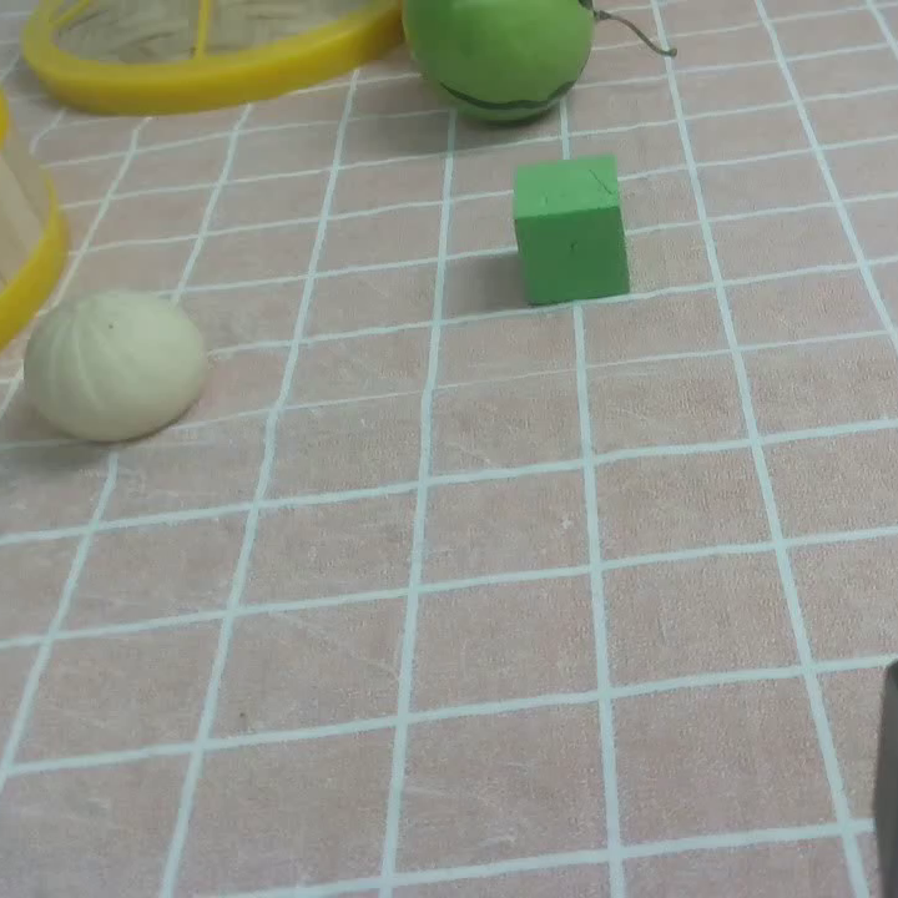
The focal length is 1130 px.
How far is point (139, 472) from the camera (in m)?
0.354
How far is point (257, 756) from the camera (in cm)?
27.2
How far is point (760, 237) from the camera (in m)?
0.406
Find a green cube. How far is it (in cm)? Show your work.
Position in the image: (569, 195)
Edges: (561, 162), (578, 299)
Apparent size = √((578 - 561)² + (299 - 162)²) = 138 px
Physical size ≈ 4.7 cm
Depth = focal length · physical size / apparent size = 1130 · 4.7 / 138 = 38.5 cm
